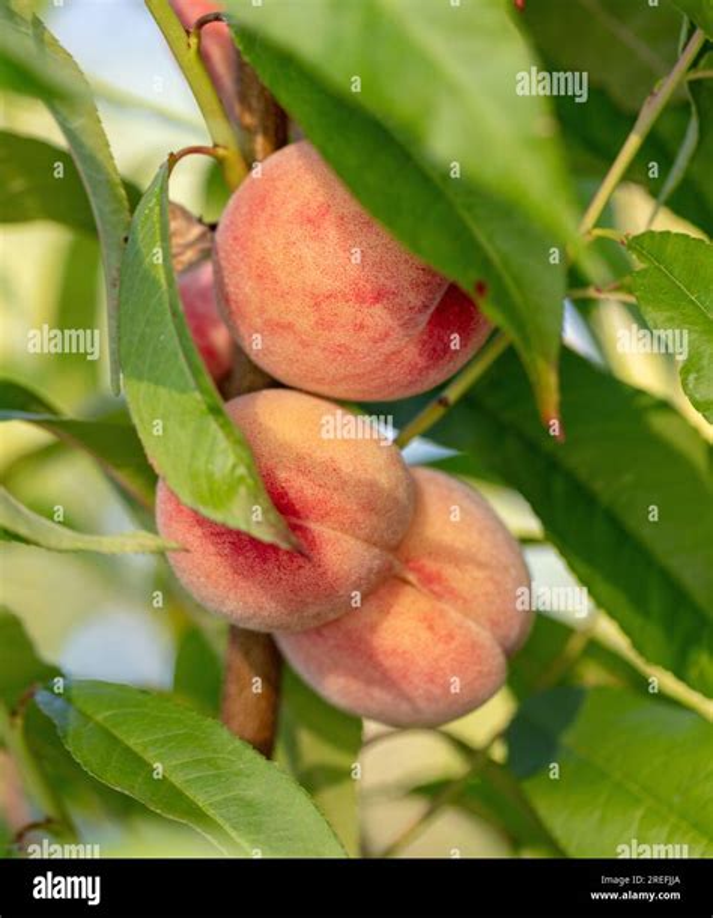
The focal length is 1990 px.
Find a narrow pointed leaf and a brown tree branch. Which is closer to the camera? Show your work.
Narrow pointed leaf: pixel (182, 389), depth ≈ 39.9 cm
Brown tree branch: pixel (251, 649), depth ≈ 51.8 cm
Comparison: 39.9 < 51.8
Answer: narrow pointed leaf
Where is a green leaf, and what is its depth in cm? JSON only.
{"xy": [92, 172], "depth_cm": 45.2}
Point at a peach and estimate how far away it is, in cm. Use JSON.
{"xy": [333, 289], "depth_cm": 46.1}
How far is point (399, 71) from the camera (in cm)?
33.6
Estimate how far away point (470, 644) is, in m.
0.528
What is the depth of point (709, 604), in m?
0.547
